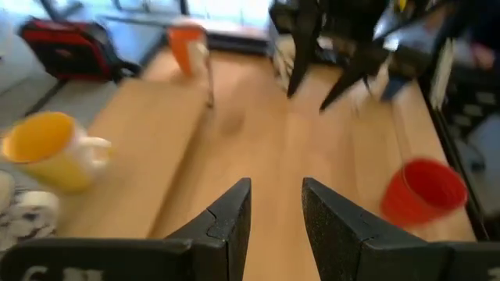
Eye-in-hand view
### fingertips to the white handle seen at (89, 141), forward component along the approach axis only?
Approx. 22.4 centimeters.

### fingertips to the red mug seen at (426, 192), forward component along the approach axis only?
Approx. 24.9 centimeters.

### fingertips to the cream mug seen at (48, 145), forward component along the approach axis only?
Approx. 23.3 centimeters.

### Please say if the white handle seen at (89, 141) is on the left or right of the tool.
Left, I think.

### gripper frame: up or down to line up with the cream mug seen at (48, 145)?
In the gripper's own frame, the vertical direction toward the cream mug seen at (48, 145) is down.

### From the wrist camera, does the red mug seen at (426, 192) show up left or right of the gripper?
The answer is right.

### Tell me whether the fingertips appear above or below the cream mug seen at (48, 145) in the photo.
In the photo, the fingertips are below the cream mug seen at (48, 145).

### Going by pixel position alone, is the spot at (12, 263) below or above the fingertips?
The spot at (12, 263) appears below the fingertips in the photo.

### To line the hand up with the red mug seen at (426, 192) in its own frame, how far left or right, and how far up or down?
In the gripper's frame, pointing the fingers straight at the red mug seen at (426, 192) calls for a shift of 26.2 centimeters right and 15.2 centimeters down.

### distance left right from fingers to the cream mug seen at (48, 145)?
Probably 29.9 centimeters left.

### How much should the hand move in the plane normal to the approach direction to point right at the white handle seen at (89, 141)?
The gripper should go 23.3 centimeters left and 5.9 centimeters down.

